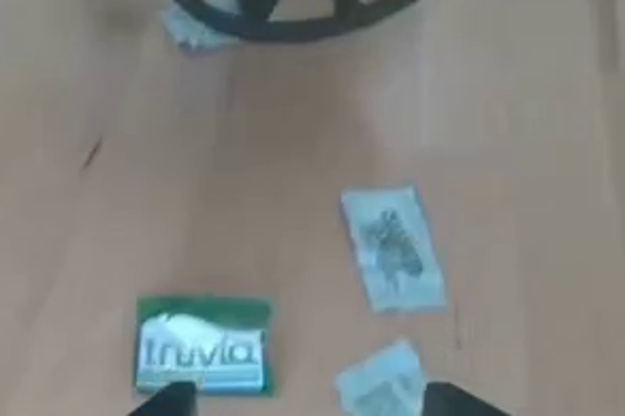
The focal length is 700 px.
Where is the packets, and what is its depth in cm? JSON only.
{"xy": [203, 348], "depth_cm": 25.8}
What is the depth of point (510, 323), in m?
0.28
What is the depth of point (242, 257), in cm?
28.6
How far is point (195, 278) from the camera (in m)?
0.28
